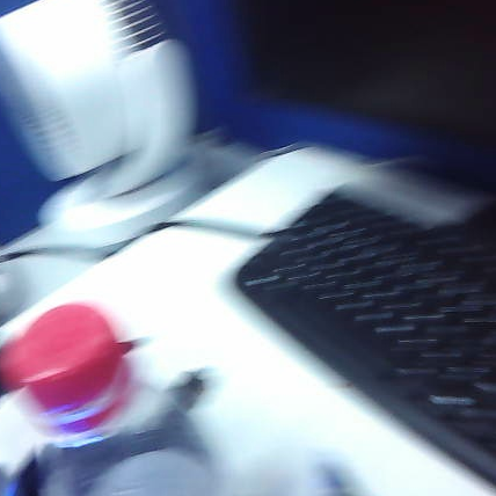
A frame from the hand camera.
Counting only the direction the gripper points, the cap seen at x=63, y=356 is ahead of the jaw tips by 0.044 metres.
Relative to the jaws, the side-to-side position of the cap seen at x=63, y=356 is 0.031 metres to the left.
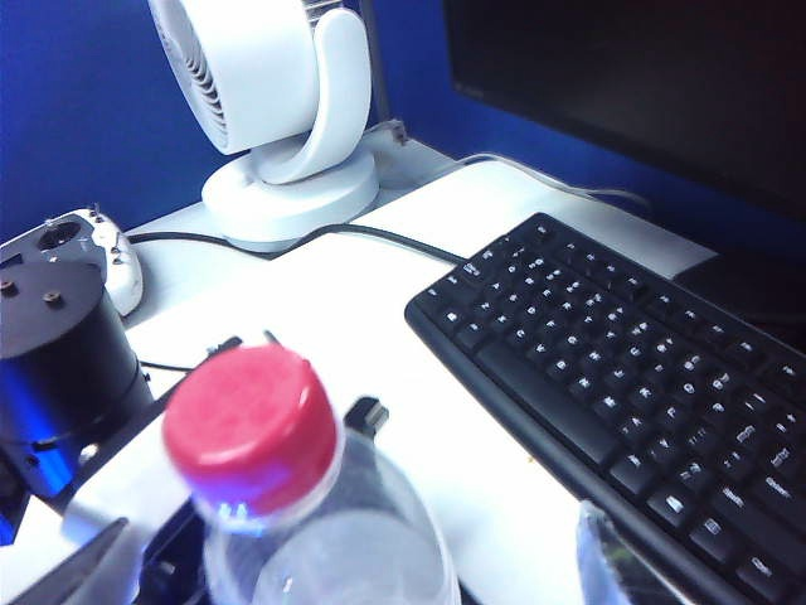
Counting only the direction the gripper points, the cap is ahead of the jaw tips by 0.012 metres.
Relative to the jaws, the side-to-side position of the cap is 0.019 metres to the left.
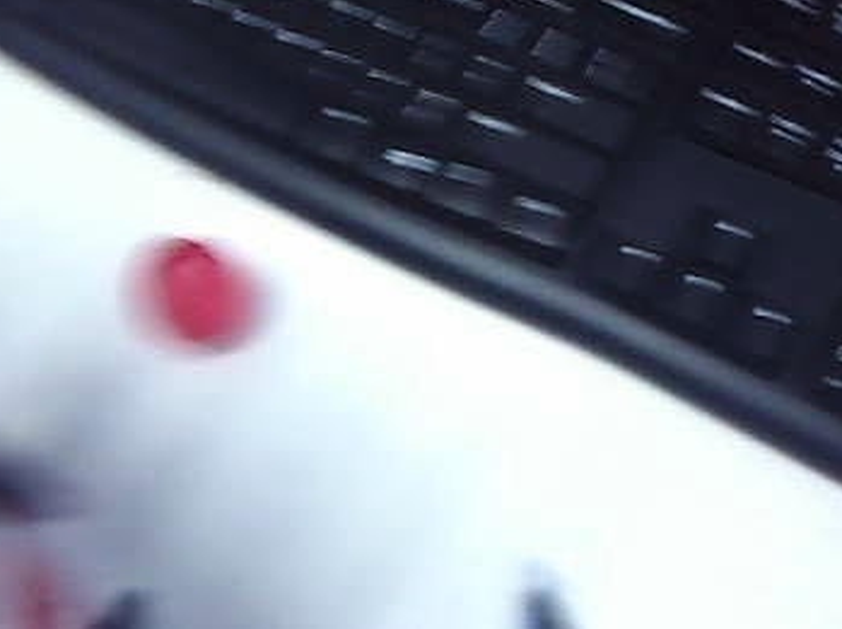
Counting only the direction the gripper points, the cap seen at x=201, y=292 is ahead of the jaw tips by 0.191 metres.
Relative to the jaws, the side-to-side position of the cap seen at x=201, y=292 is 0.064 metres to the left.
